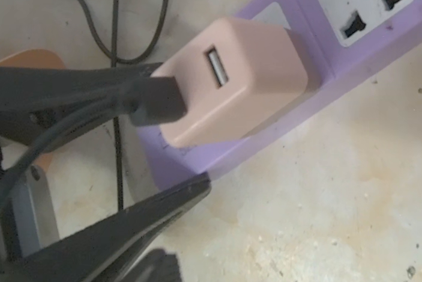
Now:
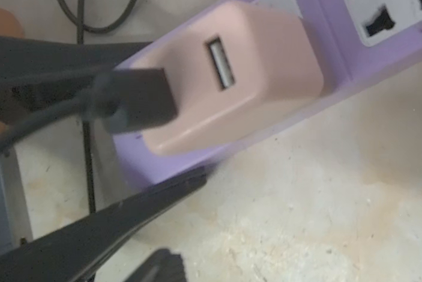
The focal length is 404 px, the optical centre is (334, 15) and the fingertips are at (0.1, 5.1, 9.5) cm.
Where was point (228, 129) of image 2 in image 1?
[230, 123]
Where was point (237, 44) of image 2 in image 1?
[228, 49]
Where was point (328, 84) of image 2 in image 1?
[312, 81]
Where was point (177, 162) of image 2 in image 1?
[197, 161]
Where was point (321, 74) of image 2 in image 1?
[305, 73]
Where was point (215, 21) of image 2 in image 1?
[210, 34]
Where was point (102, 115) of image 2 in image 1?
[127, 111]
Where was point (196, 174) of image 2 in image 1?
[212, 177]
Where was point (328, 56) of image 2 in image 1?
[313, 59]
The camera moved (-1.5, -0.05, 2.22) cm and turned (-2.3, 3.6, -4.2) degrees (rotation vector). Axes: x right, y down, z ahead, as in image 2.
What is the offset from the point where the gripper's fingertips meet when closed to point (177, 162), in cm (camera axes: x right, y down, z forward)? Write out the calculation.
Same point in image 1: (197, 161)
Lens distortion: small, but non-square pixels can throw off triangulation
Estimated depth: about 15.3 cm
Right of the camera: about -6.0 cm
Down from the camera: about 5.2 cm
Offset = (right, down, depth) - fingertips = (-6.0, 5.2, 15.3) - (0.1, 5.1, 9.5) = (-6.1, 0.1, 5.8) cm
Between the fingers? no
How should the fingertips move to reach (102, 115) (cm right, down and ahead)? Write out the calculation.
Same point in image 1: (127, 111)
Lens distortion: small, but non-square pixels can throw off triangulation
Estimated depth: about 9.2 cm
Right of the camera: about -5.3 cm
Down from the camera: about 2.1 cm
Offset = (right, down, depth) - fingertips = (-5.3, 2.1, 9.2) - (0.1, 5.1, 9.5) = (-5.4, -3.0, -0.3) cm
Between the fingers? no
